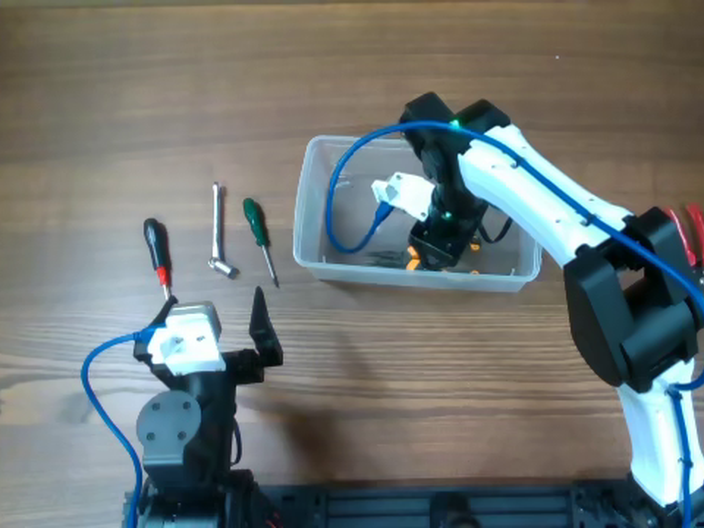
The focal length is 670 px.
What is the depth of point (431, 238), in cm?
79.4
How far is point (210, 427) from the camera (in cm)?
60.6
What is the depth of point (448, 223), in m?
0.78
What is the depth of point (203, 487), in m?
0.62
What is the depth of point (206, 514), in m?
0.61
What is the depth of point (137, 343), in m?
0.70
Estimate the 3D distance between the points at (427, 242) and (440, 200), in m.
0.06
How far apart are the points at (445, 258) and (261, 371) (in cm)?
24.4
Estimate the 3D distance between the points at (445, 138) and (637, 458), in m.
0.37
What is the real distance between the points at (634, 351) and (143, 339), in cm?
49.0
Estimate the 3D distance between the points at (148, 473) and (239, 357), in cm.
14.9
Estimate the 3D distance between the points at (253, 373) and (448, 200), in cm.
28.2
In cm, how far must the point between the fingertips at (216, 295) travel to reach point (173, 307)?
4.9
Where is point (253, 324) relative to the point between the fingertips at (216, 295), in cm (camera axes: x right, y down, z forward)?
5.6, 2.8, -5.6
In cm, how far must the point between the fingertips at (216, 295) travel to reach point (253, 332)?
9.3
